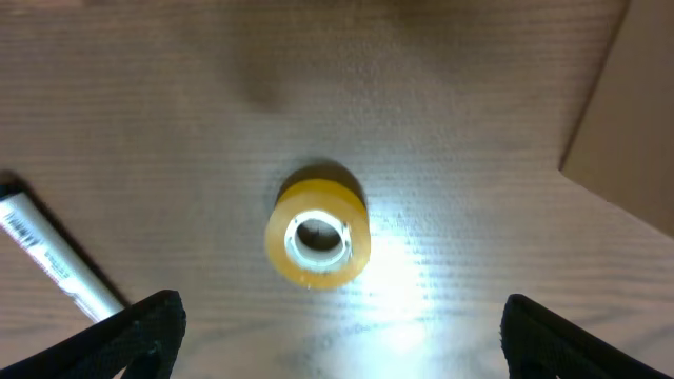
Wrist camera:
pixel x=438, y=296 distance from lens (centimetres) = 20.5
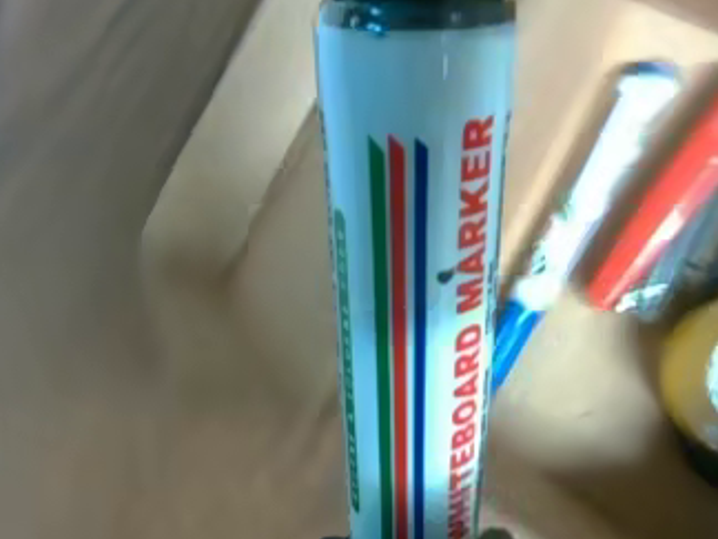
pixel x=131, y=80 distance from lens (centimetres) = 36.0
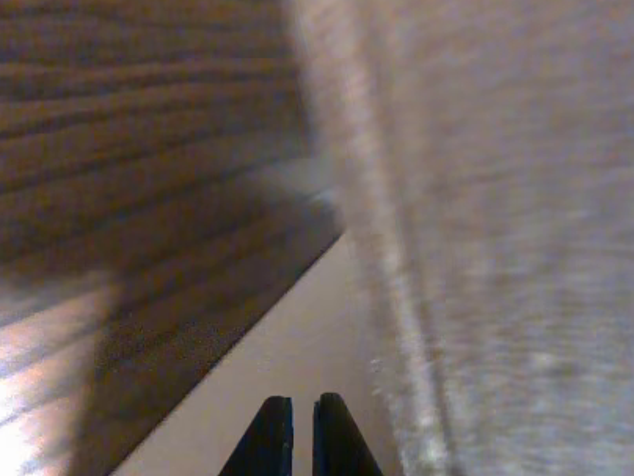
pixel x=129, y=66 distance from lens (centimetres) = 9.9
